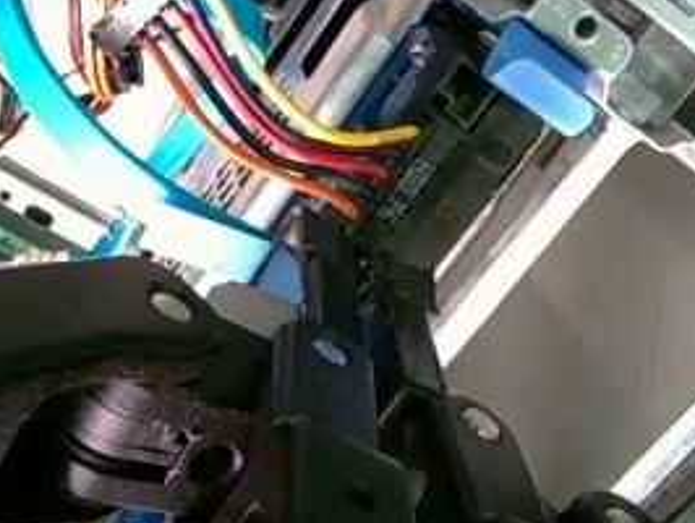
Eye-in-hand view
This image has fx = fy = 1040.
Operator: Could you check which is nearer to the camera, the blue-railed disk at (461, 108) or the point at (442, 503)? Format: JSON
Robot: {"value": "point at (442, 503)"}
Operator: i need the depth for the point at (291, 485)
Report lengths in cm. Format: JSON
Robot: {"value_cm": 8.8}
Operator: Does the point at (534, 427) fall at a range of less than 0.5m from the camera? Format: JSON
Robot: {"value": true}
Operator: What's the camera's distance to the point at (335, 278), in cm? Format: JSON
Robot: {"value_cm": 14.5}
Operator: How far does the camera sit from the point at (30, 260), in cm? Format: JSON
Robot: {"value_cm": 30.9}
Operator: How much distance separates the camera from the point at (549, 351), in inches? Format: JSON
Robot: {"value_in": 10.5}
